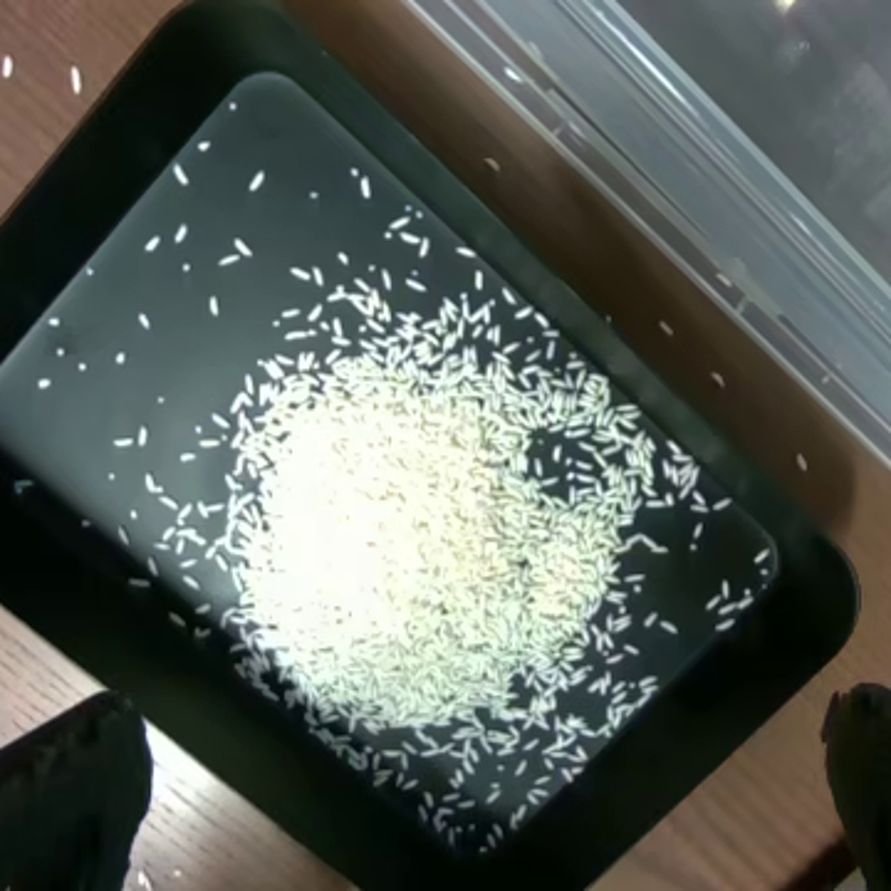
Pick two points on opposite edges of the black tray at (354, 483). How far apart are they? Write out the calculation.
True size ≈ 27.8 cm
Opposite edges: (16, 207), (706, 771)
Size in the image = √((706 - 16)² + (771 - 207)²) = 891 px
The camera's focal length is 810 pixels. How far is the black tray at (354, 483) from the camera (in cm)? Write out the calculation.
Depth = focal length × true size / size in the image = 810 × 27.8 / 891 = 25.3 cm
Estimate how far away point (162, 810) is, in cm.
29.9
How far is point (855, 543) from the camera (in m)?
0.286
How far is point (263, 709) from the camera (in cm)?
28.7
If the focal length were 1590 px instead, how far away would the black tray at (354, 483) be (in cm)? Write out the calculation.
Depth = focal length × true size / size in the image = 1590 × 27.8 / 891 = 49.6 cm
